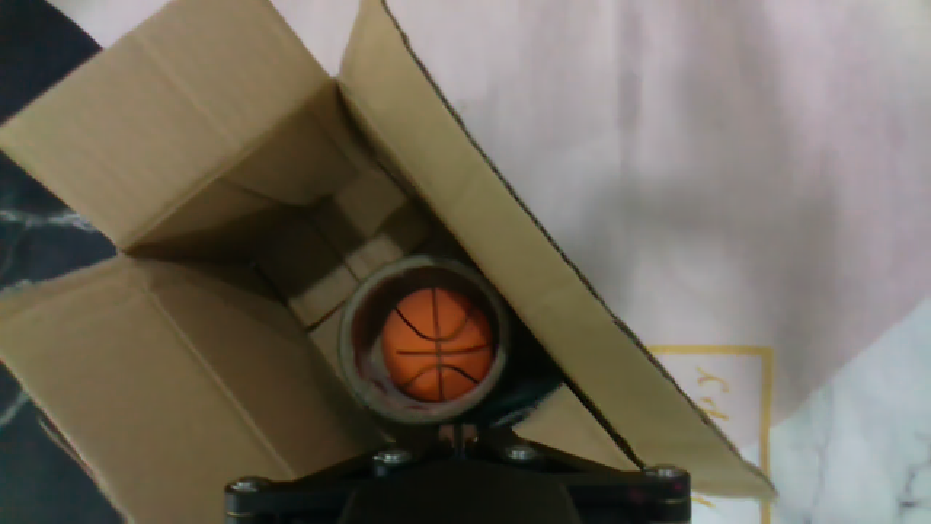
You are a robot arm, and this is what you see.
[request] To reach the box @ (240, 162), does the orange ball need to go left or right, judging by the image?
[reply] left
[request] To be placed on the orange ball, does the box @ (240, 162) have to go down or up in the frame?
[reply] down
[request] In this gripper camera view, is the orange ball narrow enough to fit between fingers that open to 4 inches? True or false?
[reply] true
